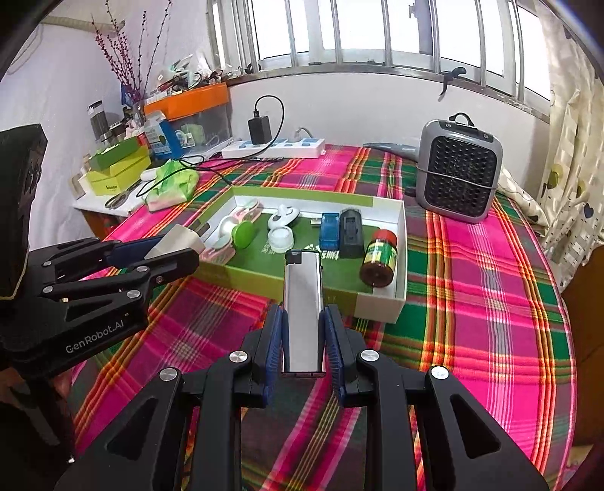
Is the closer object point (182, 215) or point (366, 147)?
point (182, 215)

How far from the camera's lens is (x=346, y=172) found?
403 millimetres

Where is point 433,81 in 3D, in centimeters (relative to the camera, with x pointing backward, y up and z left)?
(-41.1, 45.6, -35.2)

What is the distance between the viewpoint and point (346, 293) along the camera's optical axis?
0.562 ft

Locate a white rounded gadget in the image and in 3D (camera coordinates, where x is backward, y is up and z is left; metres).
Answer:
(281, 218), at (-0.270, 0.042, 0.022)

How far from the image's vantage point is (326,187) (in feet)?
1.18

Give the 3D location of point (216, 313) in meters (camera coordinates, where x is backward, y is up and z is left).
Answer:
(-0.207, -0.057, 0.080)

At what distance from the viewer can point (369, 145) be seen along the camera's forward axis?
0.50 m

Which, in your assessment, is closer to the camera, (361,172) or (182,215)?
(182,215)

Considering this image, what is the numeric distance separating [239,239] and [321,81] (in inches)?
22.51

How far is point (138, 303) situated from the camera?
8.5cm

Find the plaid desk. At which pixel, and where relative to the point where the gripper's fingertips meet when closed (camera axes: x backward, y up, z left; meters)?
(482, 294), offset (-0.055, -0.006, -0.188)

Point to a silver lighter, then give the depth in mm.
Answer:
(303, 309), 122 mm

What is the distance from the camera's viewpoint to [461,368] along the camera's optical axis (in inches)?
5.43

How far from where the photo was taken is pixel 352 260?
0.781 feet

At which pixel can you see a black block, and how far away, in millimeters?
[352, 234], 237 millimeters

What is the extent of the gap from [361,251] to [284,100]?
616 mm

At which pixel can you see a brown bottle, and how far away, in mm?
[378, 260], 193 mm

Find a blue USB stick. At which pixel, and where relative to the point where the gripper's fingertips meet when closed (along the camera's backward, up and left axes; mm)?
(329,231), offset (-124, 61, -31)

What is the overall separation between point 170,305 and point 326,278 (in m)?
0.17

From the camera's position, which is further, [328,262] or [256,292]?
[328,262]

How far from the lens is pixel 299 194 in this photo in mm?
295

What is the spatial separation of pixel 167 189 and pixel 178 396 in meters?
0.40
